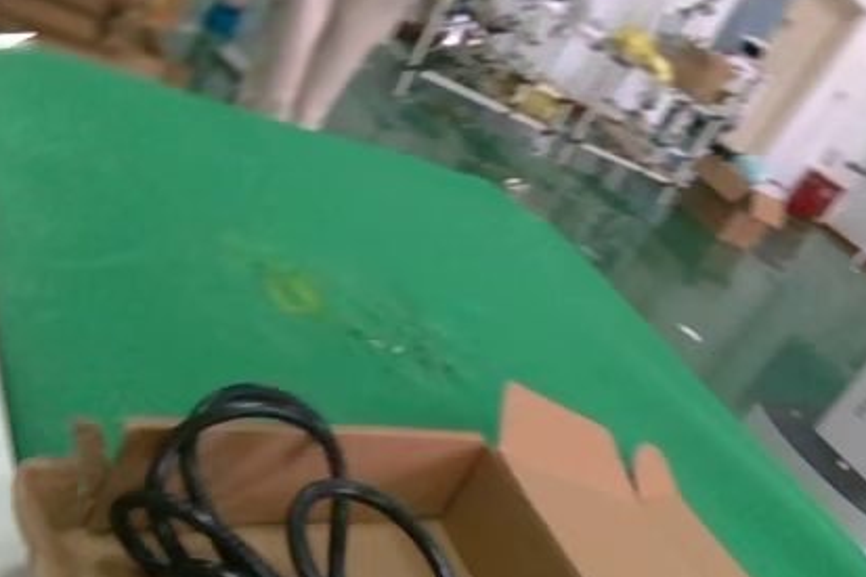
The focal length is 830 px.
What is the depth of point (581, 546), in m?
0.400
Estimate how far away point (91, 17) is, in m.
1.429
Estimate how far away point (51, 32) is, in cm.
138.0
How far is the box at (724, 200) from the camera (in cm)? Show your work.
Real size ≈ 59.6 cm
Endpoints: (694, 180), (767, 230)
Apparent size = √((767 − 694)² + (230 − 180)²) = 88 px
Depth = focal length × real size / apparent size = 830 × 59.6 / 88 = 562.1 cm
